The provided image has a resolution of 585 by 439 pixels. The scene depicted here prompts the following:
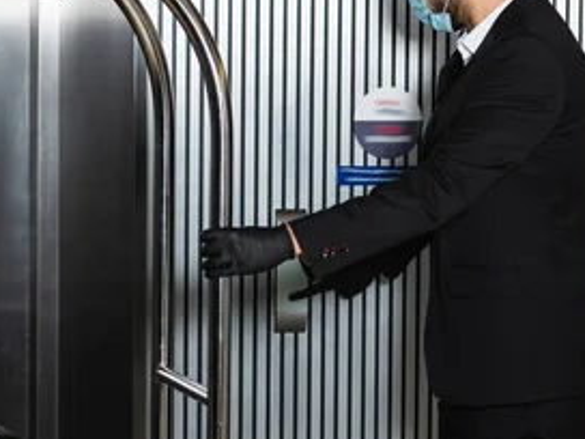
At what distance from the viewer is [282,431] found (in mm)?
4410

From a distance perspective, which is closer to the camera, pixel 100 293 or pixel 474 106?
pixel 474 106

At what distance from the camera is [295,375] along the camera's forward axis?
4408mm

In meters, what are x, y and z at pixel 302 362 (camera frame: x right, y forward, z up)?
(0.02, 4.41, -0.35)

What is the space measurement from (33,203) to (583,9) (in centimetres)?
151

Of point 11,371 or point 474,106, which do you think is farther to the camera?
point 11,371

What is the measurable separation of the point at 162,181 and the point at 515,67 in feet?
2.53

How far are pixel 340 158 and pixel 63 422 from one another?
1.08 meters

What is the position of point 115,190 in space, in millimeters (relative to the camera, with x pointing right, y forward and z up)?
(-436, 4450, 71)

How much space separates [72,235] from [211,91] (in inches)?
58.4

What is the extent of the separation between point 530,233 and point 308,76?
78 centimetres

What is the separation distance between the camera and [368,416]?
446 cm

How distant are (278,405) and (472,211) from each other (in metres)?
0.83

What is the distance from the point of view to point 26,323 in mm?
4815

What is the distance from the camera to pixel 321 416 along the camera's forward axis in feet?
14.5

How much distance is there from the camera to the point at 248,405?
4374 mm

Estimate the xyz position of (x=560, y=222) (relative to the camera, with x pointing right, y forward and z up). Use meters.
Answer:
(0.57, 3.88, -0.01)

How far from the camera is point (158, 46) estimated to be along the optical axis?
3544mm

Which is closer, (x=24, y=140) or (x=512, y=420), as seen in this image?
(x=512, y=420)

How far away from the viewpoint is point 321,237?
358 centimetres

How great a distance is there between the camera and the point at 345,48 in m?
4.36
